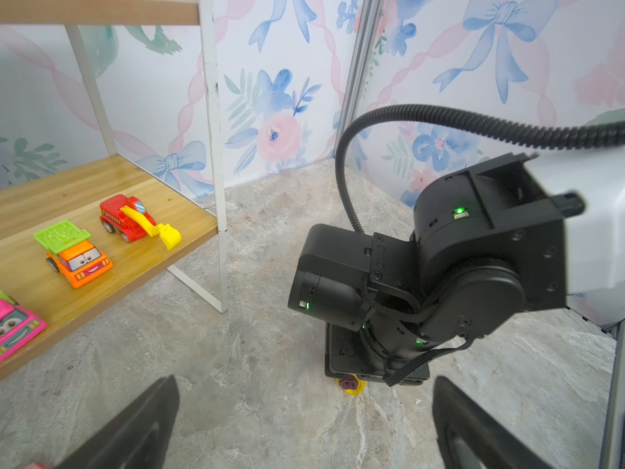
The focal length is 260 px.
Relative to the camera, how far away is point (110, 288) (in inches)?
8.16

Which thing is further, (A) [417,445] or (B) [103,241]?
(A) [417,445]

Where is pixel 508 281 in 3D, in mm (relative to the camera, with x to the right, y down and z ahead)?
(92, 21, 127)

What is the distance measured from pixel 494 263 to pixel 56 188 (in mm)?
405

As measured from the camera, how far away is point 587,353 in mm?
445

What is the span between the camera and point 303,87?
2.138 feet

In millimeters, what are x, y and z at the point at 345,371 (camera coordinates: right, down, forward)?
(32, 127, 260)

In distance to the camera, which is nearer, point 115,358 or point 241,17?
point 115,358

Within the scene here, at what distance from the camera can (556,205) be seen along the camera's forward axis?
4.90 inches

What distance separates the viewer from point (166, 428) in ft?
0.28

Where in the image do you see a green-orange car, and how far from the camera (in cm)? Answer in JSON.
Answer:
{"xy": [73, 253], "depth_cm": 19.2}

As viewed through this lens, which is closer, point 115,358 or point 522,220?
point 522,220

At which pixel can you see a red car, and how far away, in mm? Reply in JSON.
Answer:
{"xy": [132, 219], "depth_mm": 237}

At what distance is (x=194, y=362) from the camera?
0.33 meters

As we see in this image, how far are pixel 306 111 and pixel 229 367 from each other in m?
0.60

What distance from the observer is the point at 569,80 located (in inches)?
18.37

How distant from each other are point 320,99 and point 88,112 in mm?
508

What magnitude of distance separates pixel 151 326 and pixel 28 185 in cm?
20.6

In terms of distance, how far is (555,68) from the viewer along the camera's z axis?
0.47 metres
